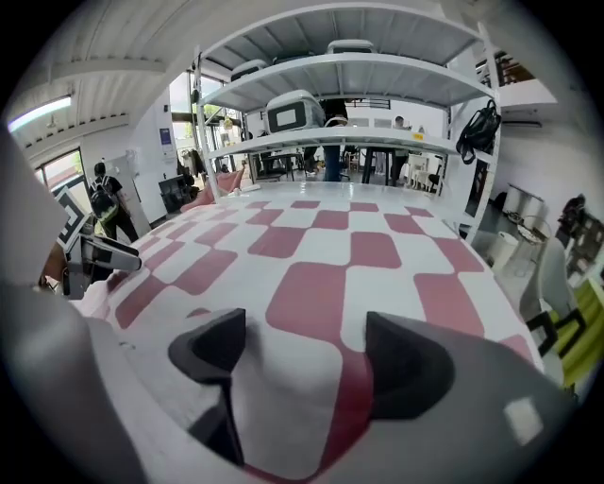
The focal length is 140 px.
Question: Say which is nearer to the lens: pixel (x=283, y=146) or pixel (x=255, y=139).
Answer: pixel (x=255, y=139)

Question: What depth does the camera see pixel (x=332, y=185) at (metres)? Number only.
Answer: 1.124

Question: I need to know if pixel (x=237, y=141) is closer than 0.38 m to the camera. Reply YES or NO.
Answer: NO

